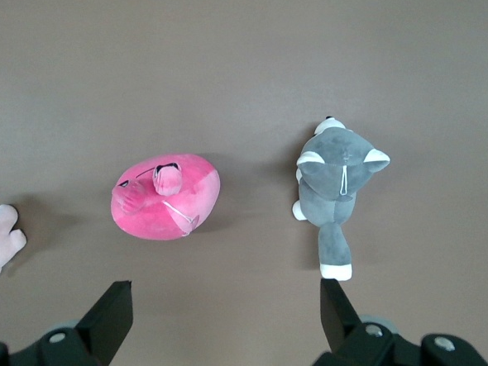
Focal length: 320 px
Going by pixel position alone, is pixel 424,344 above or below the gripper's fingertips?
Below.
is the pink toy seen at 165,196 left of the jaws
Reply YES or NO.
YES.
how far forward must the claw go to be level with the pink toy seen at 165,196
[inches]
12.4
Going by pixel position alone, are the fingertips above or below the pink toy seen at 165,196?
Below.
